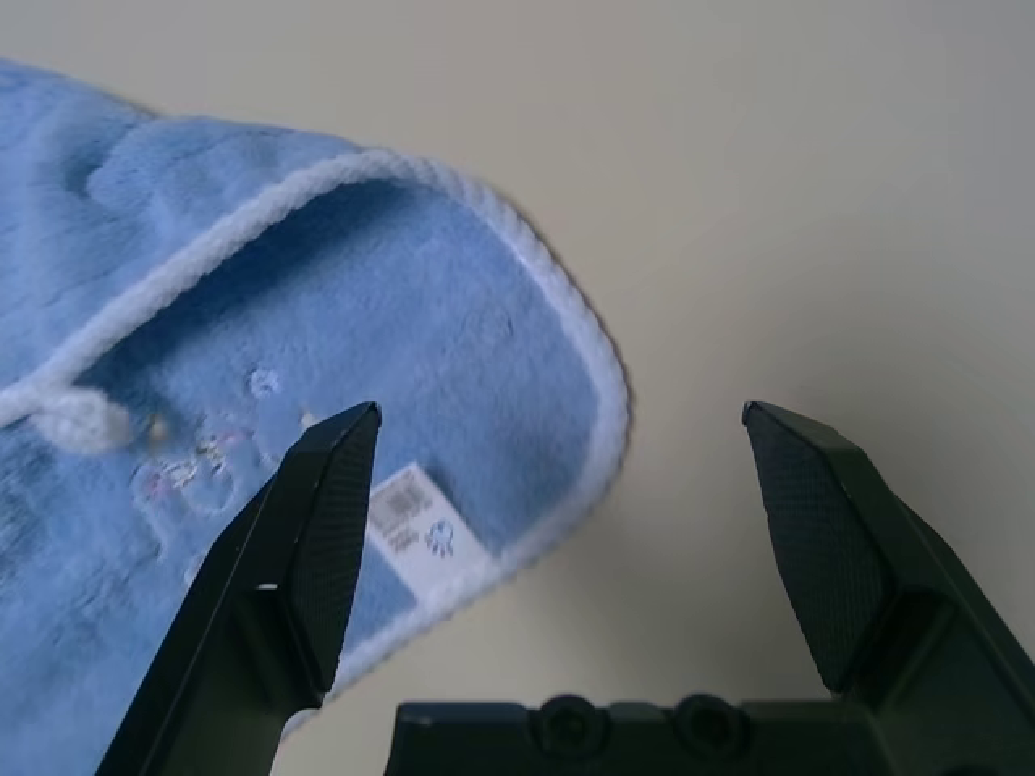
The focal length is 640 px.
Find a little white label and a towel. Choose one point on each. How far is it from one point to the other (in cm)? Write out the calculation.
Little white label: at (414, 526), depth ~ 17.9 cm
Towel: at (217, 283), depth ~ 18.8 cm
Difference across the image ~ 9.2 cm
Depth difference = 18.8 - 17.9 = 0.9 cm
Total distance = sqrt(difference across the image**2 + depth difference**2) = sqrt(9.2**2 + 0.9**2) = 9.2 cm
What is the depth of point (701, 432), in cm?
18.0
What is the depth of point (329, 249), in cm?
18.9
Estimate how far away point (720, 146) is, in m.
0.19
